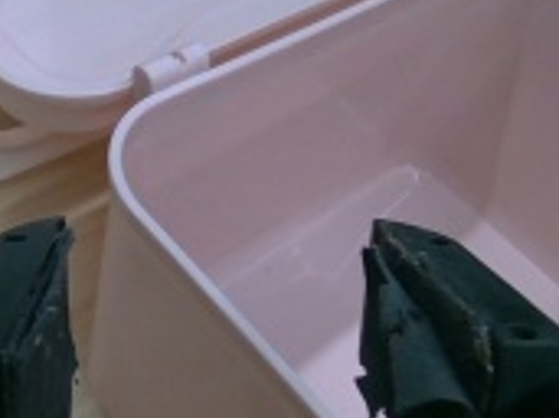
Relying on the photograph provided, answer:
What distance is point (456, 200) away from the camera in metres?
0.36

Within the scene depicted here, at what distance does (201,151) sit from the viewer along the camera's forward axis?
21.2 centimetres

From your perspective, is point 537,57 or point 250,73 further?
point 537,57

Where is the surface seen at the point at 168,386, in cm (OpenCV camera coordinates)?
(-3.0, 4.8, 18.8)

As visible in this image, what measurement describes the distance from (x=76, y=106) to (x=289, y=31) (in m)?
0.07

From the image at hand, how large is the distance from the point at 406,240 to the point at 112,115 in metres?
0.11

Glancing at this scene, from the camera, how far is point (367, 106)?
0.937ft

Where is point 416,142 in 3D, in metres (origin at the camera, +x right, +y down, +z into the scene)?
(0.062, -0.031, 0.352)

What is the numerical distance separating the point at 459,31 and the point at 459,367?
0.747ft

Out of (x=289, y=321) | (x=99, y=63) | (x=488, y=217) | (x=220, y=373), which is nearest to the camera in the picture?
(x=220, y=373)

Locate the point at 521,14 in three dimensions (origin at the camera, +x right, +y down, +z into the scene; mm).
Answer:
(92, -75, 298)

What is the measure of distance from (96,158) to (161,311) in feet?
0.55

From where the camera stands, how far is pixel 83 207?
0.986ft

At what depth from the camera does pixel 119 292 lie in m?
0.18

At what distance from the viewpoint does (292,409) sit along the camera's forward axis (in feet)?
0.47

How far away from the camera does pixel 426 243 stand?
0.336ft

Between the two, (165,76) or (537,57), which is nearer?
(165,76)

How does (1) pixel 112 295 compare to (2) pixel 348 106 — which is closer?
(1) pixel 112 295

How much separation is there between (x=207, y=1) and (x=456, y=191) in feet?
0.54

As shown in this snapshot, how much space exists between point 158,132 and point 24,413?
11.8cm

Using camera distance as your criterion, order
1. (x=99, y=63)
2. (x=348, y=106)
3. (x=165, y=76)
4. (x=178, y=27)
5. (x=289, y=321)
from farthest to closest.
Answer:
(x=289, y=321)
(x=348, y=106)
(x=178, y=27)
(x=99, y=63)
(x=165, y=76)

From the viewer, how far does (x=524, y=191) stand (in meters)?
0.34

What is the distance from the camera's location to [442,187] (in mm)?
365
